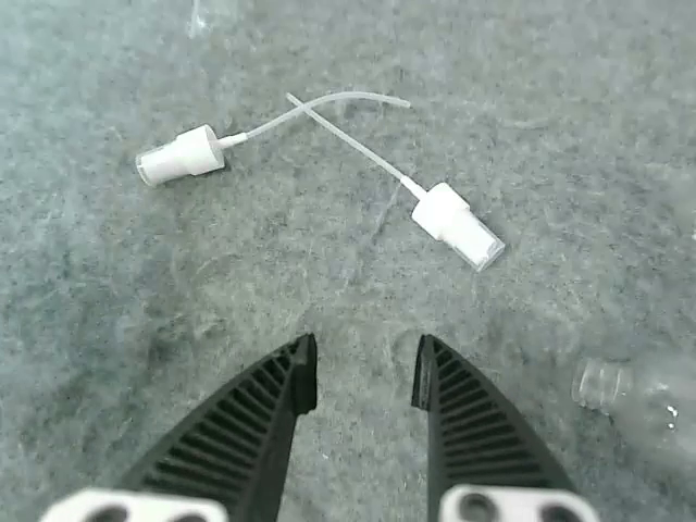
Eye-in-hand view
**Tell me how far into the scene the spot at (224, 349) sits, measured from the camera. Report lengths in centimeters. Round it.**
approx. 25 cm

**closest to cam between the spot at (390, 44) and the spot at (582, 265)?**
the spot at (582, 265)

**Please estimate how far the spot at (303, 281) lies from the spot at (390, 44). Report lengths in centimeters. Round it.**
approx. 16 cm

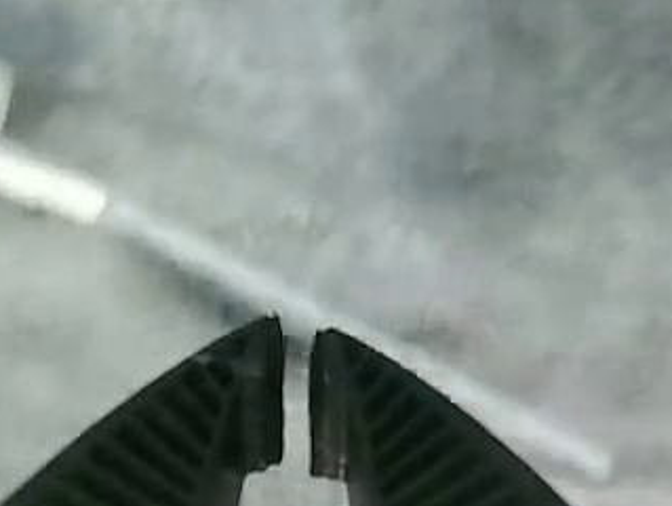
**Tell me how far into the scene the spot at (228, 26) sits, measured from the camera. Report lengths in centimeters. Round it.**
approx. 12 cm

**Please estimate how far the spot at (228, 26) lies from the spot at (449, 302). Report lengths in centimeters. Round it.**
approx. 6 cm

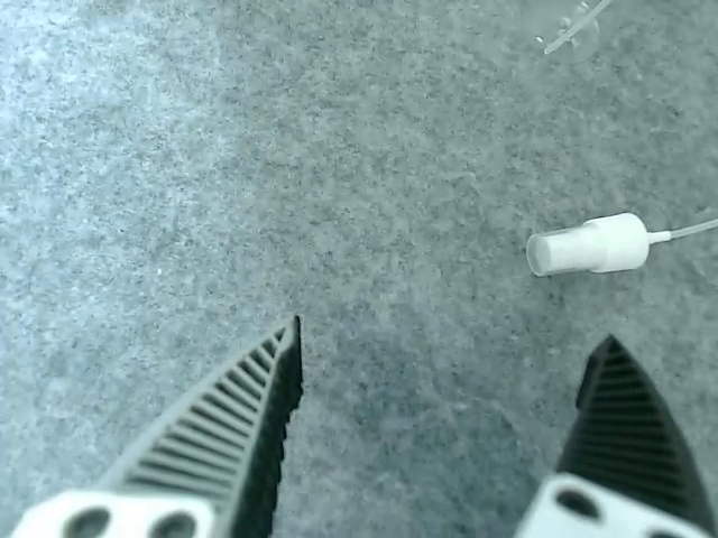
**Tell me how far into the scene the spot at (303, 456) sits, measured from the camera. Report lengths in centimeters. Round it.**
approx. 19 cm

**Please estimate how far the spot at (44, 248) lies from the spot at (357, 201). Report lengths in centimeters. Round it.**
approx. 12 cm

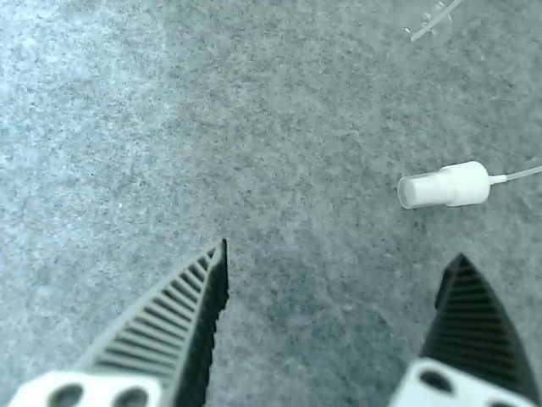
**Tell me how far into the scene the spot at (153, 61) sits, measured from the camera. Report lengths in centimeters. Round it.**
approx. 22 cm

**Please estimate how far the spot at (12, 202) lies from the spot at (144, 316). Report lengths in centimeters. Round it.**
approx. 14 cm

